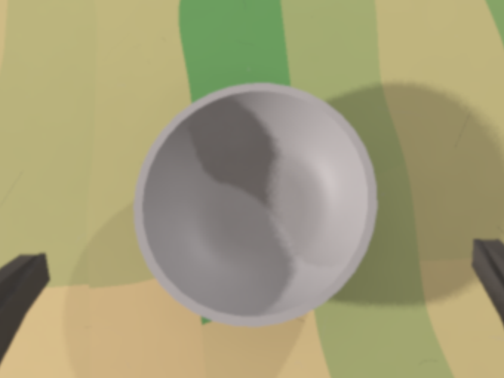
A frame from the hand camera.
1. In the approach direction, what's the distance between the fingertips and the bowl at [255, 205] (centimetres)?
approximately 6.9 cm
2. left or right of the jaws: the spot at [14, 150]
left
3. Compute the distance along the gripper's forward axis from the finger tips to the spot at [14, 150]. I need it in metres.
approximately 0.095 m
